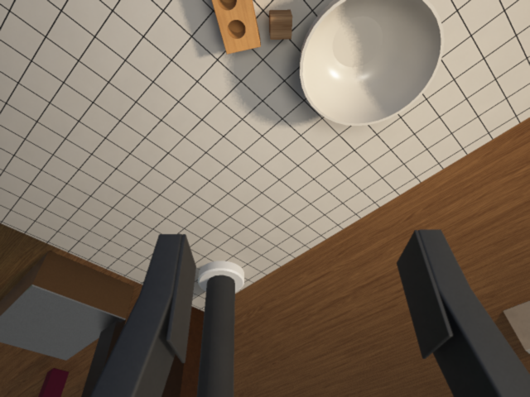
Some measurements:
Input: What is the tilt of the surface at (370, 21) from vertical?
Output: Approx. 89 deg.
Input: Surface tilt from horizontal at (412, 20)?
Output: Approx. 56 deg.
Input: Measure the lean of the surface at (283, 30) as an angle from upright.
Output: Approx. 90 deg.
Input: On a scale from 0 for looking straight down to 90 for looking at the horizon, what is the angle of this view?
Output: Approx. 43 deg.
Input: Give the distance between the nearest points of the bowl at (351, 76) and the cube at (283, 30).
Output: Approx. 0.7 inches.
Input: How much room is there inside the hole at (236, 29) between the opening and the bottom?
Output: Approx. 0.7 inches.
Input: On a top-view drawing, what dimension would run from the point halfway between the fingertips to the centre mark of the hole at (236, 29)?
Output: Approx. 1.9 inches.
